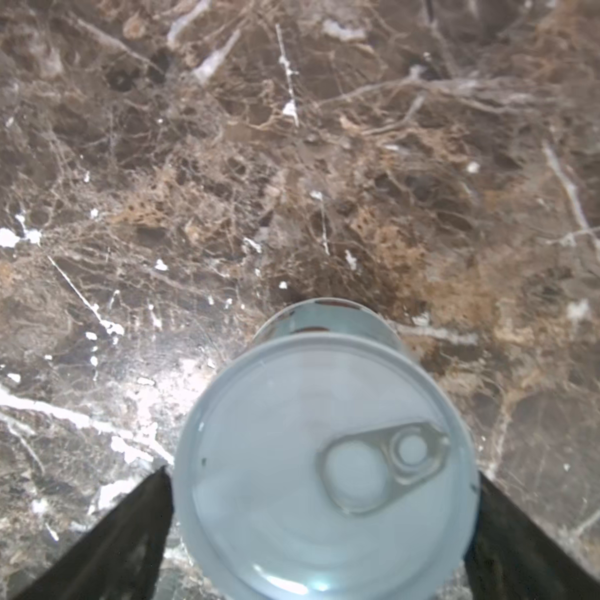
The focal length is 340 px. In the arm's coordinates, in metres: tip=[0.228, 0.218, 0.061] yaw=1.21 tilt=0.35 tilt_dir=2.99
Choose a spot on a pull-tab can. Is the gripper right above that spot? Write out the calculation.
Pull-tab can: at (276, 509)
Where the gripper would land: (311, 487)
Gap right in the image ≈ -0.006 m
Gap up in the image ≈ 0.011 m (as if seen from straight overhead; perspective puts the point's pixel below the landing spot)
Image right, in the arm's axes = (cos(yaw), sin(yaw)) = (cos(1.21), sin(1.21)) = (0.353, 0.936)
Image up, in the arm's axes = (-sin(yaw), cos(yaw)) = (-0.936, 0.353)
Move = gap right × image right + gap up × image up = -0.006 × (0.353, 0.936) + 0.011 × (-0.936, 0.353) = (-0.012, -0.002) m
New position = tip + move = (0.228, 0.218) + (-0.012, -0.002) = (0.216, 0.216) m
Distance to move = √((-0.012)² + (-0.002)²) = 0.012 m
Lined up (within 0.02 m)? 0.012 < 0.02, so yes
